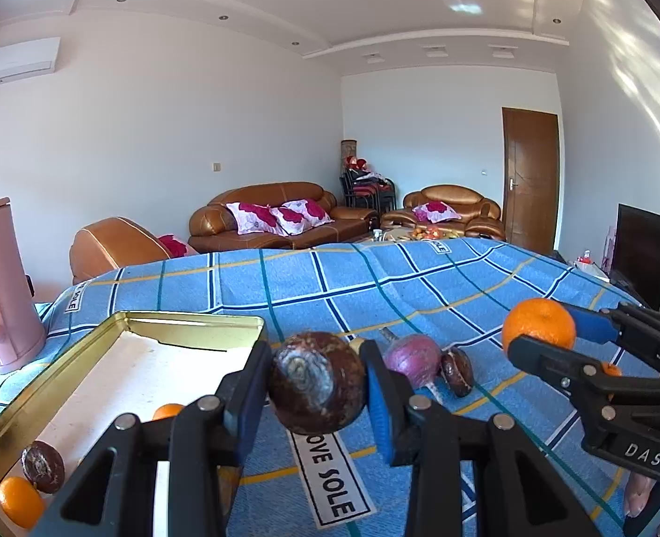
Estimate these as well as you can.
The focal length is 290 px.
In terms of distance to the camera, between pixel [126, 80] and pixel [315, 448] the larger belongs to pixel [126, 80].
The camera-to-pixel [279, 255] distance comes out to 1.4ft.
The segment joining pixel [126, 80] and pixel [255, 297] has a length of 8.6ft.
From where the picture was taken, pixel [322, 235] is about 8.7ft away.
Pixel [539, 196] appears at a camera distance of 10.4ft.
